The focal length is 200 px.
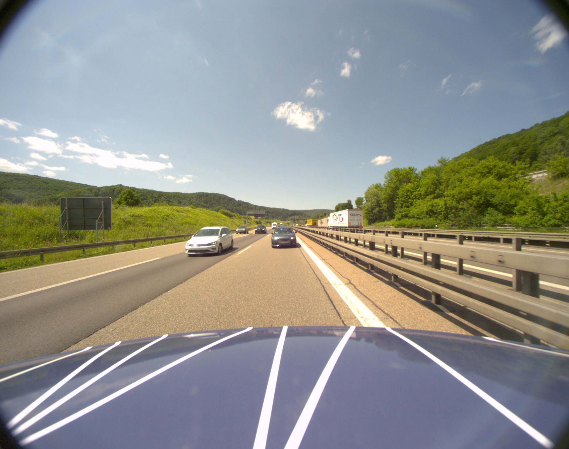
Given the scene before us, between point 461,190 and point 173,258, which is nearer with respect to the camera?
point 173,258

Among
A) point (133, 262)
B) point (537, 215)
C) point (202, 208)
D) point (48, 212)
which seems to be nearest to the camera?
point (133, 262)

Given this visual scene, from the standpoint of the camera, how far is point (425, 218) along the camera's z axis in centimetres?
3318

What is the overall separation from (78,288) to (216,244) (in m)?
5.41

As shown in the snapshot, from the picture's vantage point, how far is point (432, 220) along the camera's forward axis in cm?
3056

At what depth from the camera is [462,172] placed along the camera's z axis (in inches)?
1282

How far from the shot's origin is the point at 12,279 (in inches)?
289

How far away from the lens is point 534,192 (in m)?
22.2

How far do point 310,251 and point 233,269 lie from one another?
581cm

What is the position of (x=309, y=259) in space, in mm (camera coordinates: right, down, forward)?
(1131, 1545, 9520)

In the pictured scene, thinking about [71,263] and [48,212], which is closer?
[71,263]

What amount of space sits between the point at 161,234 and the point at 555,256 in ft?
95.0

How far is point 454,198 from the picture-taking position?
90.1ft

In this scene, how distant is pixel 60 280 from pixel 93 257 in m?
6.36

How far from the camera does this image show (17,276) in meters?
7.72

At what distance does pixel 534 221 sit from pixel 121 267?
32.4 m

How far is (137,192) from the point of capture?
4378 centimetres

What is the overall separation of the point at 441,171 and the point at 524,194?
2012 centimetres

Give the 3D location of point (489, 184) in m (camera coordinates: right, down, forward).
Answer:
(24.08, -4.93, 23.62)

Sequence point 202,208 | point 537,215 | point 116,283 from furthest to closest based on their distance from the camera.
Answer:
point 202,208
point 537,215
point 116,283

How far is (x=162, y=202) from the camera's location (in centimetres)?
4997

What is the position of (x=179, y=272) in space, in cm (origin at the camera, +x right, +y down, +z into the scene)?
(-393, 170, 738)
